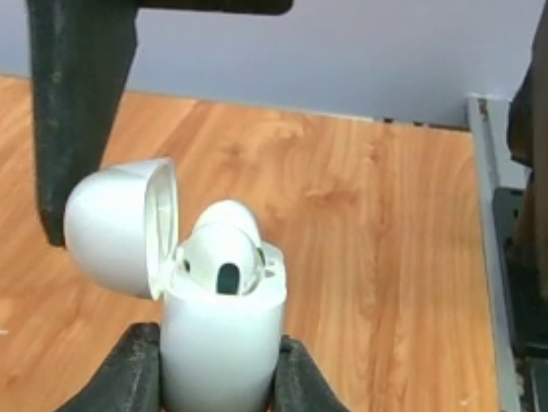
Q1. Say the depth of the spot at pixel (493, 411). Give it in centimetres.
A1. I'd say 41.9 cm.

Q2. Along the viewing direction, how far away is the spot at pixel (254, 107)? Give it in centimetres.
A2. Approximately 75.1 cm.

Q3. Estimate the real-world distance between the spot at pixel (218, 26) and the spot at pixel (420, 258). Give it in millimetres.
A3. About 394 mm, straight-line.

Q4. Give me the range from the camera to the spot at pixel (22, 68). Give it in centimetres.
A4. Maybe 88.4 cm.

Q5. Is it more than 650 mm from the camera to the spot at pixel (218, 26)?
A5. Yes.

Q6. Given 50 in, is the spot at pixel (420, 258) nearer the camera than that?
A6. Yes.

